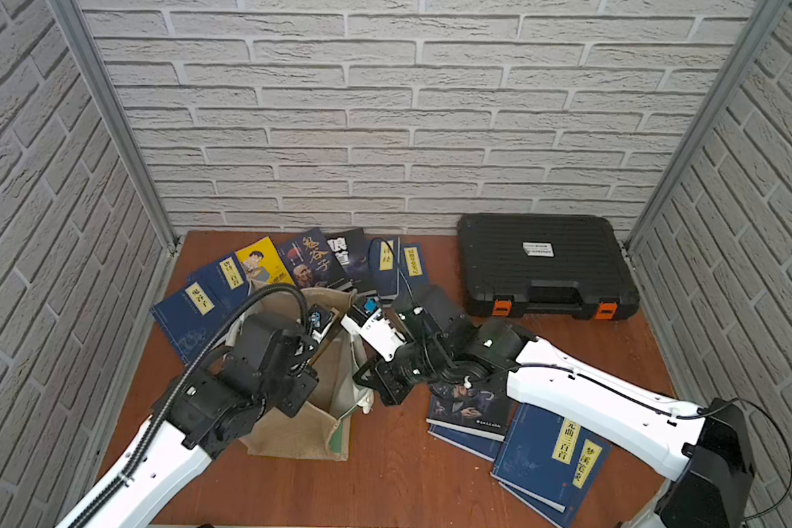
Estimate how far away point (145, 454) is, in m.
0.45
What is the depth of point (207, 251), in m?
1.22
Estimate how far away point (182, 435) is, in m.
0.46
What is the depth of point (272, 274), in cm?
111.9
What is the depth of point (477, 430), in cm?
89.8
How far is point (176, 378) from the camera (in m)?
0.51
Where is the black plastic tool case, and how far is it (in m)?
(533, 264), 1.101 m
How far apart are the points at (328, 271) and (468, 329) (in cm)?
57.6
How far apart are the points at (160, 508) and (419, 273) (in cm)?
80.0
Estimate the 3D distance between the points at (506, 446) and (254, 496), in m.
0.46
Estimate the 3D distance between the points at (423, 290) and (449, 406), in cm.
41.1
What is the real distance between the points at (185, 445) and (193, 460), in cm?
1.6
